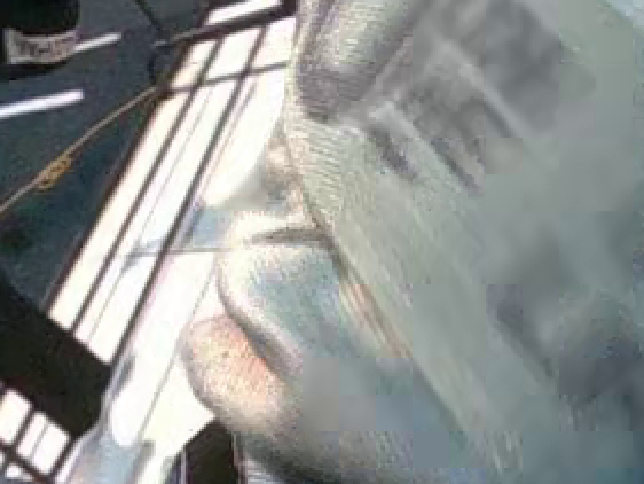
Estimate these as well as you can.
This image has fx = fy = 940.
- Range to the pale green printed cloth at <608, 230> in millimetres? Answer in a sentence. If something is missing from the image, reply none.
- The pale green printed cloth at <608, 230> is at a depth of 74 millimetres.
